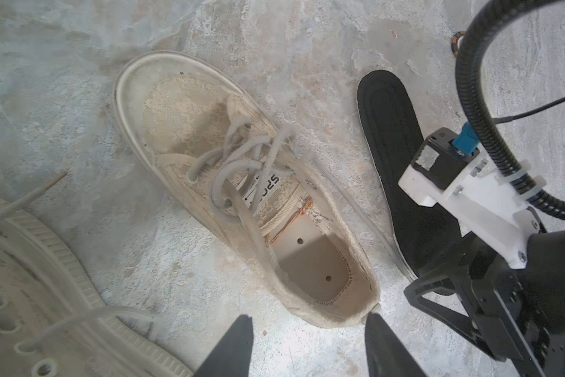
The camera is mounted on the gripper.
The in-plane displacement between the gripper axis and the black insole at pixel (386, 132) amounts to 8.1 centimetres right and 1.6 centimetres up.
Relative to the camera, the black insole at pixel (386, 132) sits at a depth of 26.2 centimetres.
